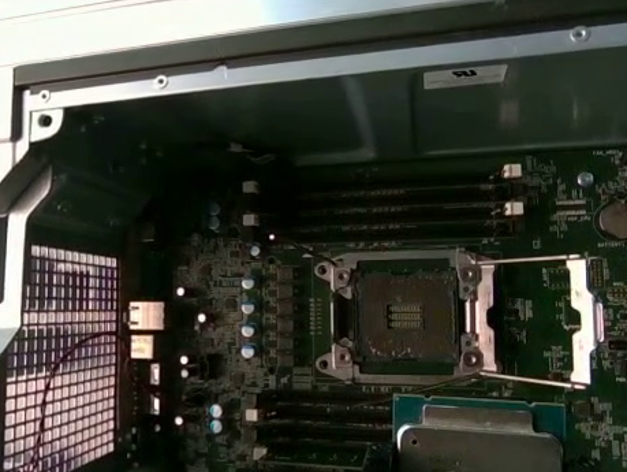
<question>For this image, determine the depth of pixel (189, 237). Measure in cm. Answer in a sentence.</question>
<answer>Pixel (189, 237) has a depth from the camera of 31.7 cm.</answer>
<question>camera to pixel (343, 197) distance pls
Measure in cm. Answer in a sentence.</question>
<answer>In camera coordinates, pixel (343, 197) has a depth of 31.7 cm.</answer>
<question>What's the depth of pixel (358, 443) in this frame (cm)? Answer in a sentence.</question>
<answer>Pixel (358, 443) sits 30.1 cm from the camera.</answer>
